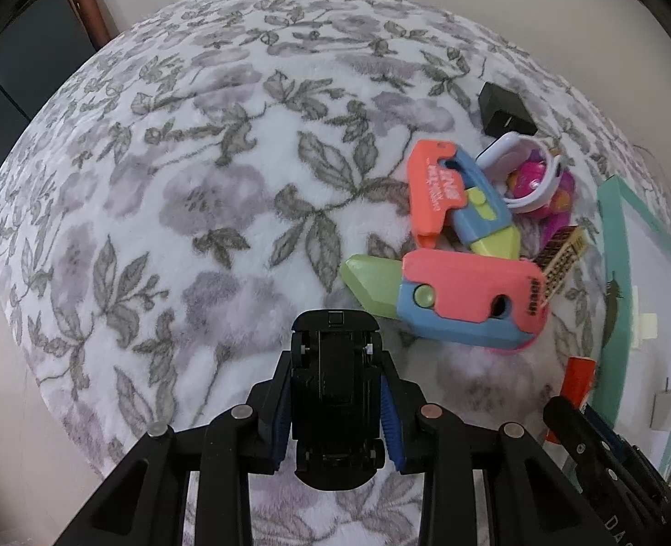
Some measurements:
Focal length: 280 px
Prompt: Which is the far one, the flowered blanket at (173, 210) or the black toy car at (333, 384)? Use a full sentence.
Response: Comparing the flowered blanket at (173, 210) with the black toy car at (333, 384), the object at greater depth is the flowered blanket.

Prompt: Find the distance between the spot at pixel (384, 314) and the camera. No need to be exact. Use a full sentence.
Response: Along the camera's viewing axis, the spot at pixel (384, 314) is 14 cm out.

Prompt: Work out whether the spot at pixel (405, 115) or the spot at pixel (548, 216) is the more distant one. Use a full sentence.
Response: Of the spot at pixel (405, 115) and the spot at pixel (548, 216), the one farther from the camera is the spot at pixel (405, 115).

